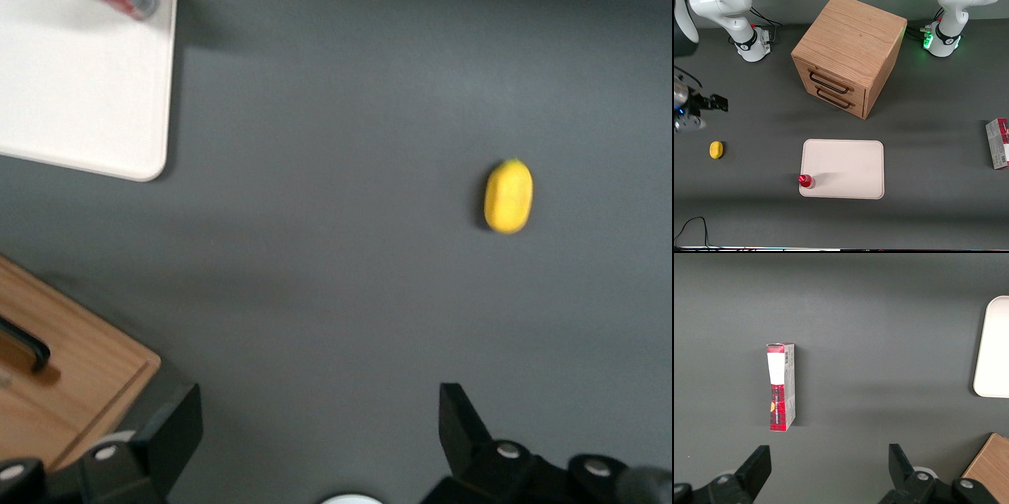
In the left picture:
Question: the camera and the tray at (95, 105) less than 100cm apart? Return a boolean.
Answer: true

